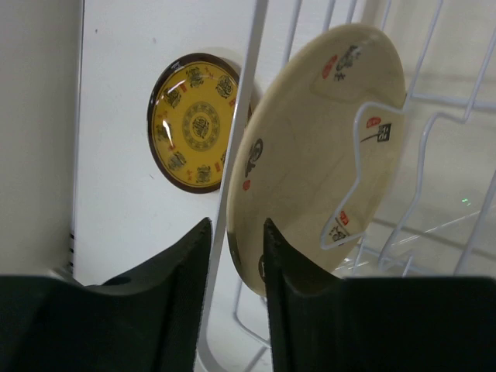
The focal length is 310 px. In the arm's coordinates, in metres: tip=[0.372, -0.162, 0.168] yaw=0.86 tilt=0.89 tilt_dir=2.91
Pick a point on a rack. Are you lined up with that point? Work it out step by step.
Rack: pixel (404, 260)
Spot straight below the gripper: (320, 192)
Error right in the image ~ 0.070 m
Error up in the image ~ -0.046 m
Image right, in the arm's axes = (cos(yaw), sin(yaw)) = (cos(0.86), sin(0.86)) = (0.652, 0.758)
Image up, in the arm's axes = (-sin(yaw), cos(yaw)) = (-0.758, 0.652)
Move = error right * image right + error up * image up = 0.070 * (0.652, 0.758) + (-0.046) * (-0.758, 0.652) = (0.081, 0.023) m
Target = tip + move = (0.372, -0.162) + (0.081, 0.023) = (0.453, -0.139) m
Length of the move = sqrt(0.081**2 + 0.023**2) = 0.084 m
Lined up (within 0.02 m)? 0.084 >= 0.02, so no
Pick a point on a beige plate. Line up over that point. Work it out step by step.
Beige plate: pixel (293, 172)
Spot straight below the gripper: (320, 192)
Error right in the image ~ 0.021 m (as if seen from straight overhead; perspective puts the point's pixel left of the landing spot)
Error up in the image ~ 0.025 m
Image right, in the arm's axes = (cos(yaw), sin(yaw)) = (cos(0.86), sin(0.86)) = (0.652, 0.758)
Image up, in the arm's axes = (-sin(yaw), cos(yaw)) = (-0.758, 0.652)
Move = error right * image right + error up * image up = 0.021 * (0.652, 0.758) + 0.025 * (-0.758, 0.652) = (-0.005, 0.032) m
Target = tip + move = (0.372, -0.162) + (-0.005, 0.032) = (0.367, -0.130) m
Length of the move = sqrt((-0.005)**2 + 0.032**2) = 0.032 m
Lined up already (within 0.02 m)? 0.032 >= 0.02, so no
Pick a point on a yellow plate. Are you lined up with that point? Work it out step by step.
Yellow plate: pixel (191, 104)
Spot straight below the gripper: (320, 192)
Error right in the image ~ -0.155 m
Error up in the image ~ 0.088 m
Image right, in the arm's axes = (cos(yaw), sin(yaw)) = (cos(0.86), sin(0.86)) = (0.652, 0.758)
Image up, in the arm's axes = (-sin(yaw), cos(yaw)) = (-0.758, 0.652)
Move = error right * image right + error up * image up = -0.155 * (0.652, 0.758) + 0.088 * (-0.758, 0.652) = (-0.168, -0.060) m
Target = tip + move = (0.372, -0.162) + (-0.168, -0.060) = (0.204, -0.222) m
Length of the move = sqrt((-0.168)**2 + (-0.060)**2) = 0.178 m
Lined up (within 0.02 m)? 0.178 >= 0.02, so no
